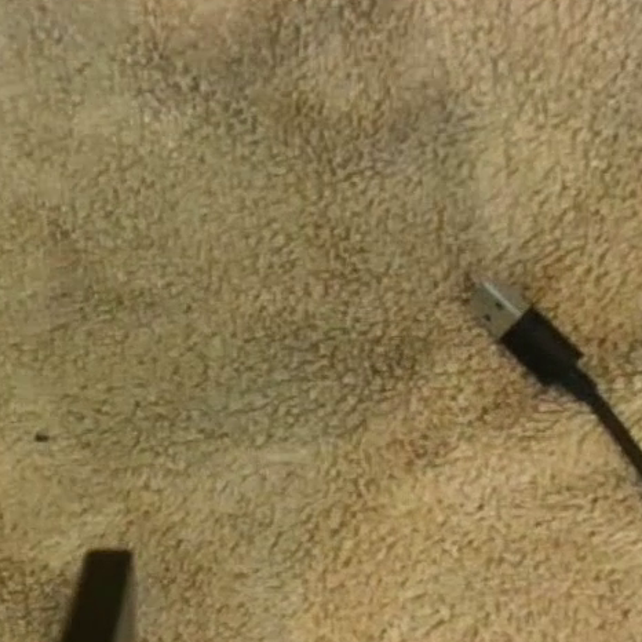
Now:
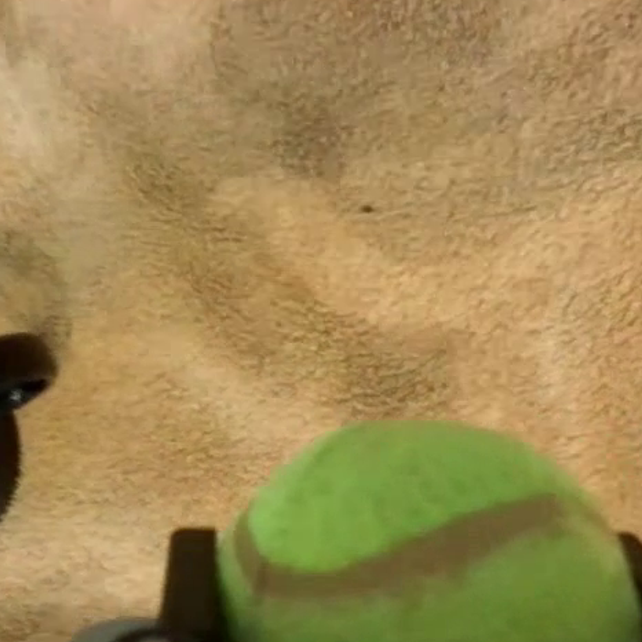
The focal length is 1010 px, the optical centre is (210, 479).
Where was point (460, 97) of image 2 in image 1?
[139, 311]
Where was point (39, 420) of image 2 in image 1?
out of view
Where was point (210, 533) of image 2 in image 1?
moved
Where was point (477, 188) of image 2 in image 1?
[164, 412]
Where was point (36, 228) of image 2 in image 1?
out of view
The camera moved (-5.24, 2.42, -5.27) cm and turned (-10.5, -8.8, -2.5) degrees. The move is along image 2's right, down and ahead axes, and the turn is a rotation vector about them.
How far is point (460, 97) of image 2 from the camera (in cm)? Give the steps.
Match in image 1: (139, 311)
Lens distortion: small
Without the rotation = (139, 311) rotated by (10.5, 8.8, 2.5) degrees = (307, 112)
Shift in x = 307 - 460 = -153 px
Pixels from centre = 307 - 210 = 97 px
Depth = (focal length * move right - pixels from centre * move ahead) / shift = (1010 * (-5.24) - 97 * (-5.27)) / (-153) = (-5292.4 - (-511.19)) / (-153) = -4781.21 / (-153) = 31.2 cm
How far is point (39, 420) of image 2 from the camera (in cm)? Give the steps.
Match in image 1: out of view, so can't triangulate
Depth by eye ~ 36.9 cm
